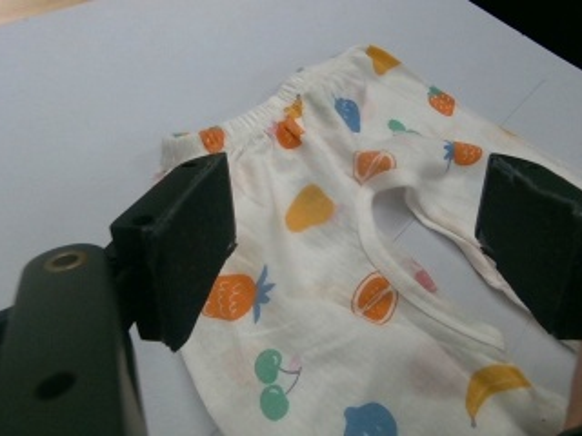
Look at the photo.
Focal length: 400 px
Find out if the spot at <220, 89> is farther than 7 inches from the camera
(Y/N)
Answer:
Y.
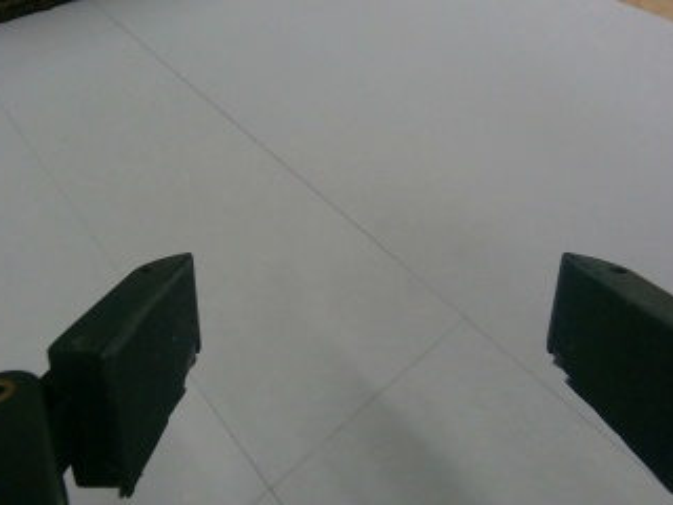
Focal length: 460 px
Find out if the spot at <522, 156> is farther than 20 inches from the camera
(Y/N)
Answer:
N.
